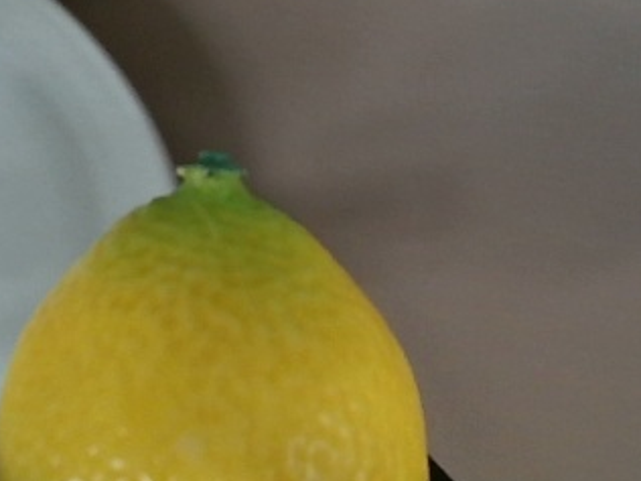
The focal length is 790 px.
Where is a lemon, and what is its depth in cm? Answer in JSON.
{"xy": [207, 451], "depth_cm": 9.7}
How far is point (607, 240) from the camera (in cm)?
22.9
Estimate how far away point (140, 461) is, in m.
0.10
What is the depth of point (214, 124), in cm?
22.4
